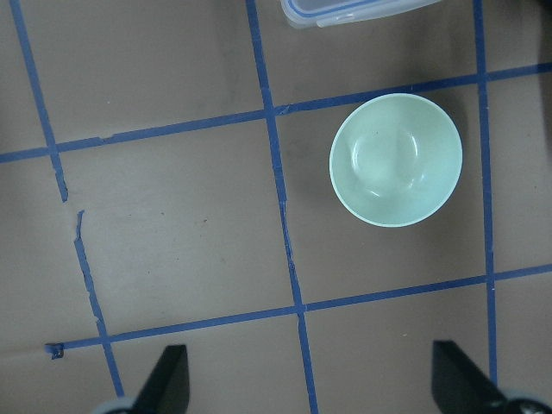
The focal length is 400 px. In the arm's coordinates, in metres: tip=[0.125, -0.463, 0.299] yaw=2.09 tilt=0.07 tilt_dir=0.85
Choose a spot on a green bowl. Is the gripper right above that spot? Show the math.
Green bowl: pixel (395, 155)
Where the gripper would land: (282, 209)
Offset right in the picture ≈ 0.129 m
Offset up in the picture ≈ 0.061 m
Picture right, in the arm's axes = (cos(yaw), sin(yaw)) = (cos(2.09), sin(2.09)) = (-0.496, 0.868)
Picture up, in the arm's axes = (-sin(yaw), cos(yaw)) = (-0.868, -0.496)
Move = offset right * picture right + offset up * picture up = 0.129 * (-0.496, 0.868) + 0.061 * (-0.868, -0.496) = (-0.117, 0.082) m
Target = tip + move = (0.125, -0.463) + (-0.117, 0.082) = (0.008, -0.381) m
Length of the move = sqrt((-0.117)^2 + 0.082^2) = 0.143 m
Lined up (within 0.02 m)? 0.143 >= 0.02, so no
